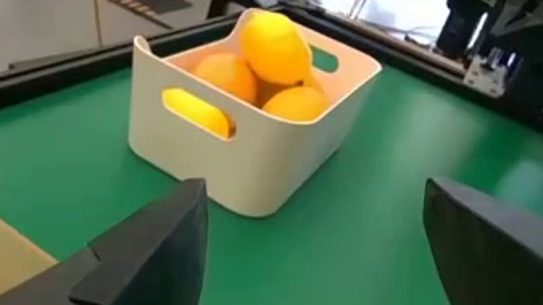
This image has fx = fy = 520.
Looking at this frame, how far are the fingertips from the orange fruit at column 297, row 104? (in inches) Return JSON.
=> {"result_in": 11.5}
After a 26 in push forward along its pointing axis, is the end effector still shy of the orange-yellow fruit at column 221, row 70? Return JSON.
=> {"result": false}
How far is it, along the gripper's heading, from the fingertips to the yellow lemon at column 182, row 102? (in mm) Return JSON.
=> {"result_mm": 227}
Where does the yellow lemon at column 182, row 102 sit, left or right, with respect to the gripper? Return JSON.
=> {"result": "left"}
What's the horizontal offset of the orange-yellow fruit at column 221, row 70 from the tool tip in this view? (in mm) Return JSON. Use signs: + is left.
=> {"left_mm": 47}
